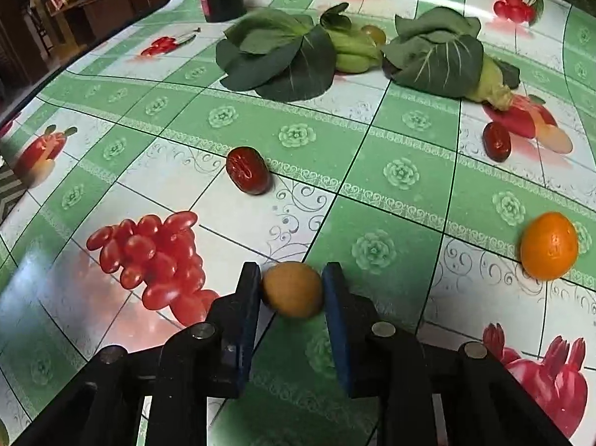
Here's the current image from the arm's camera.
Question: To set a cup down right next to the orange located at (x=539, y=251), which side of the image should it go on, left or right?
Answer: right

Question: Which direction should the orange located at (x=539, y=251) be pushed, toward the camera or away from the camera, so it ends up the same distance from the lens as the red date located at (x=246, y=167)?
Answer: away from the camera

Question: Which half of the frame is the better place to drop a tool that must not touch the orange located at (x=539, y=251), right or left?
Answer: left

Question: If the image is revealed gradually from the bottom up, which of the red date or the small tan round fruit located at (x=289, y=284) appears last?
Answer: the red date

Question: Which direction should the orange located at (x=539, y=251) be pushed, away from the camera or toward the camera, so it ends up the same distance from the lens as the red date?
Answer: away from the camera

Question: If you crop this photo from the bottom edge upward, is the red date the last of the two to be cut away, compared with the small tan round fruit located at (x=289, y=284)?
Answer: yes

